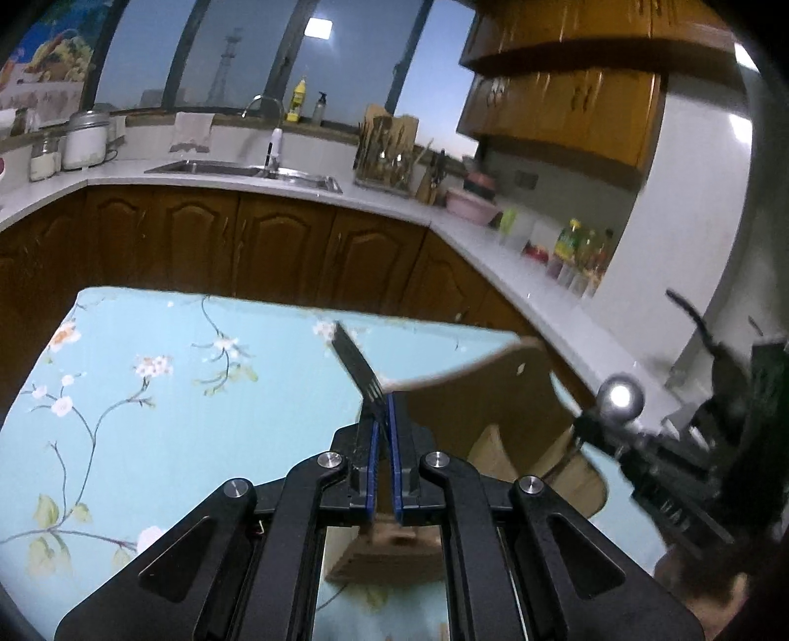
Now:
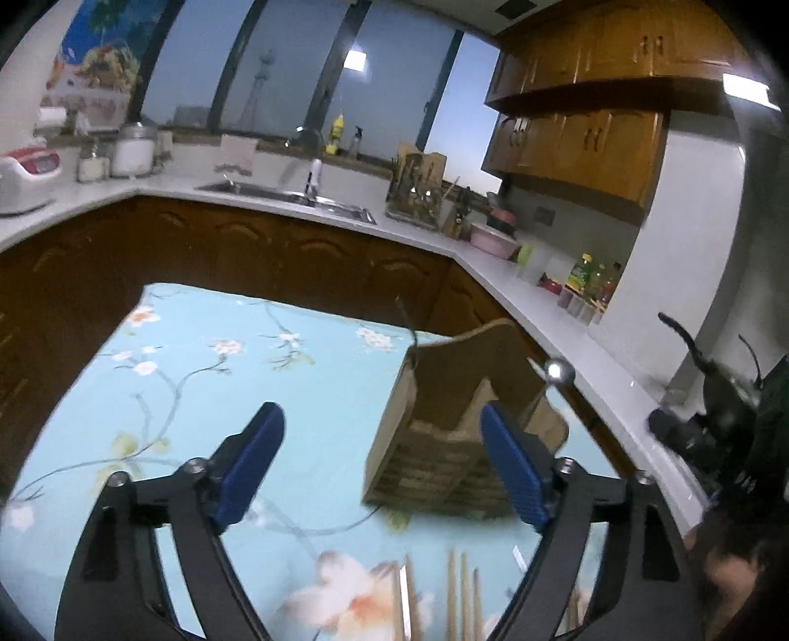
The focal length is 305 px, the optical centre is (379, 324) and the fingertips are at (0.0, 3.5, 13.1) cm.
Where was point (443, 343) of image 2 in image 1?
[431, 383]
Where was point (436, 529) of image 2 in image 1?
[422, 600]
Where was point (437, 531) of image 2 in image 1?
[423, 602]
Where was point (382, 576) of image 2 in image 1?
out of view
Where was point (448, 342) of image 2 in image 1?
[439, 382]
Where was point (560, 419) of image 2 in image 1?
[595, 474]
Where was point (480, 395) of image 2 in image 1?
[483, 452]
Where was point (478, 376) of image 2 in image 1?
[481, 420]
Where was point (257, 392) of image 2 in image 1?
[182, 429]
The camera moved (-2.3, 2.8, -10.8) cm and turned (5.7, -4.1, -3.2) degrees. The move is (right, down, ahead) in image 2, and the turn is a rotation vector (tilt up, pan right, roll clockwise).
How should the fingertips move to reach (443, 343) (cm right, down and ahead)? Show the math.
Match in image 1: (431, 383)
Lens distortion: small
Corrected for the turn = (431, 383) rotated by (-5.7, 4.1, 3.2) degrees = (451, 420)
Parallax in y = 420 - 343 = 77 px
Pixels from centre = 420 - 324 = 96 px
Depth = (focal length · move down - pixels from centre · move ahead) / parallax = (305 · 2.8 - 96 · (-10.8)) / 77 = (854 - (-1036.8)) / 77 = 1890.8 / 77 = 24.6 cm
Right of the camera = (x - centre x) · depth / focal length = (443 - 379) · 24.6 / 305 = 5.2 cm
Down from the camera = (y - centre y) · depth / focal length = (343 - 324) · 24.6 / 305 = 1.5 cm
Offset = (right, down, depth) - fingertips = (5.2, 1.5, 24.6) - (0.0, 3.5, 13.1) = (5.2, -2.0, 11.5) cm
Between the fingers? no
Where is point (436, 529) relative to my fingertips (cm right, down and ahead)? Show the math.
Match in image 1: (422, 600)
Lens distortion: too large to triangulate
Depth ≈ 24.1 cm
Right of the camera ≈ 5.4 cm
Down from the camera ≈ 19.8 cm
Offset = (right, down, depth) - fingertips = (5.4, 19.8, 24.1) - (0.0, 3.5, 13.1) = (5.4, 16.3, 11.0) cm
Between the fingers? no
